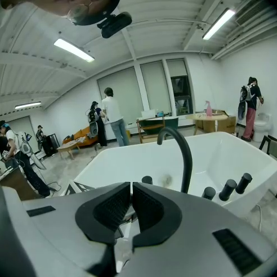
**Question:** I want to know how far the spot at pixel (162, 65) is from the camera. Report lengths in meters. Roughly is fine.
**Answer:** Maybe 2.42 meters.

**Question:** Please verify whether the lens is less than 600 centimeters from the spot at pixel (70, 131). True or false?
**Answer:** true

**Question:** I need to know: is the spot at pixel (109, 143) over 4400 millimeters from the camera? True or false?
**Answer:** false

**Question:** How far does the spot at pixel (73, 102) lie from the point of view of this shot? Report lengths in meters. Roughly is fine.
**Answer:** Around 2.97 meters.

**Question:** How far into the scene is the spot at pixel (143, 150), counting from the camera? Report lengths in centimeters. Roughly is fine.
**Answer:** Maybe 91 centimeters.

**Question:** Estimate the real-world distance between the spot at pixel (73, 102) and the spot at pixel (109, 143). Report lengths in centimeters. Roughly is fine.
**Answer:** It comes to 245 centimeters.

